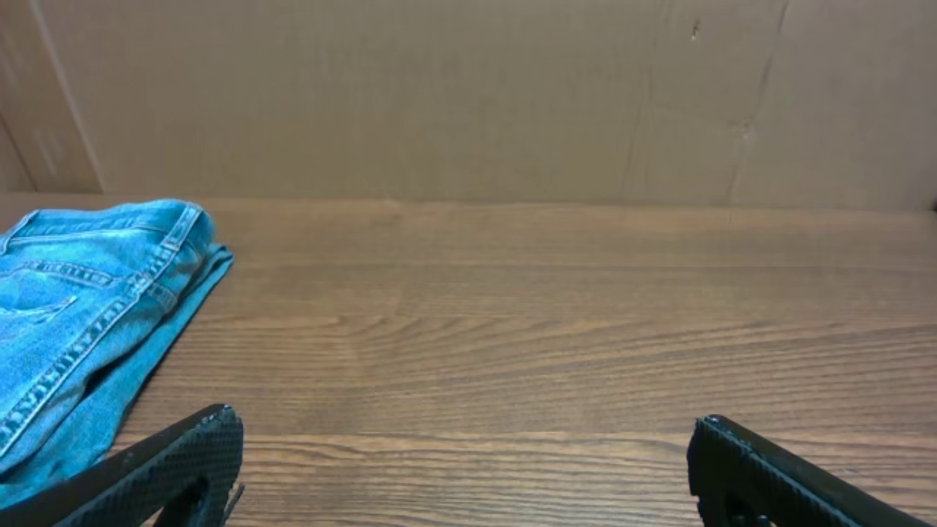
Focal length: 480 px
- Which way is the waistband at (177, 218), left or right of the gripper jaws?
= left
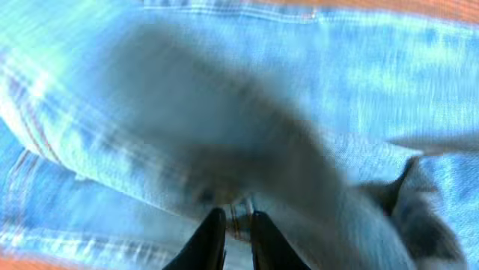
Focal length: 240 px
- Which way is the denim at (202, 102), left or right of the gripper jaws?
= left
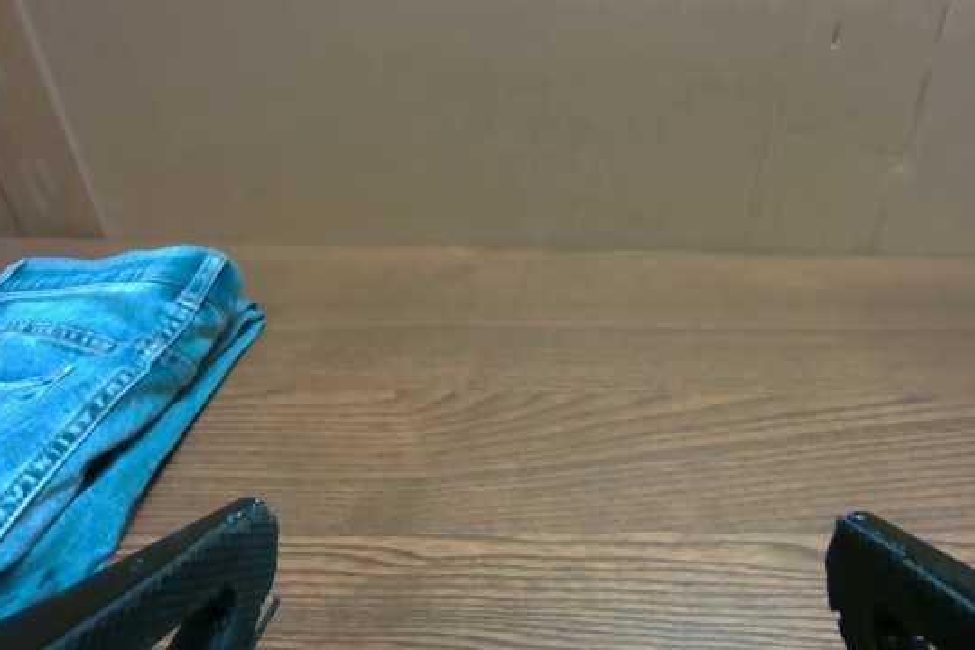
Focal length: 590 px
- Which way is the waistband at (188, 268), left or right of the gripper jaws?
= left
